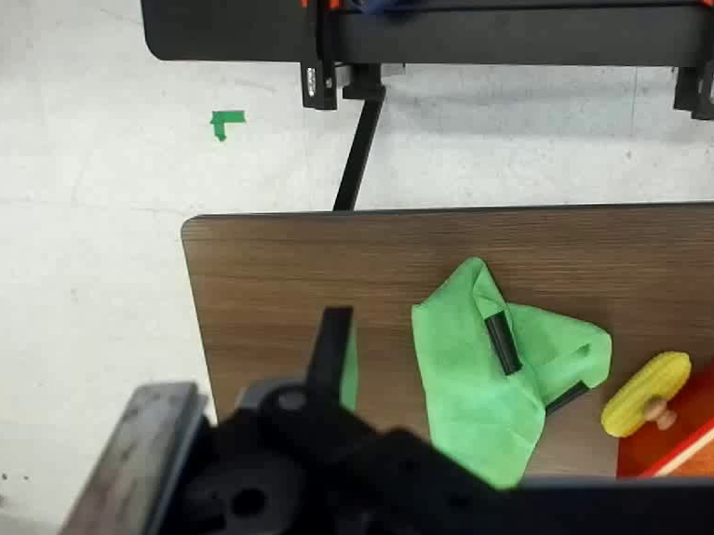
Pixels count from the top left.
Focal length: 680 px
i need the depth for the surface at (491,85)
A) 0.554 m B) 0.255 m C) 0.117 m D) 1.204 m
D) 1.204 m
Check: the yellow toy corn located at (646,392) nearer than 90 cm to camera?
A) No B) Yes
B) Yes
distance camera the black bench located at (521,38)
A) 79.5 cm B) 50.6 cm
B) 50.6 cm
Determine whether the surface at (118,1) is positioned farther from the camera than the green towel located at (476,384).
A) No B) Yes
B) Yes
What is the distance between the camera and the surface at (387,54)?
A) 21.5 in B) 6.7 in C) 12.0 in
A) 21.5 in
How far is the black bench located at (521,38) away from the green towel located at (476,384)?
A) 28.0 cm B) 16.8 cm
A) 28.0 cm
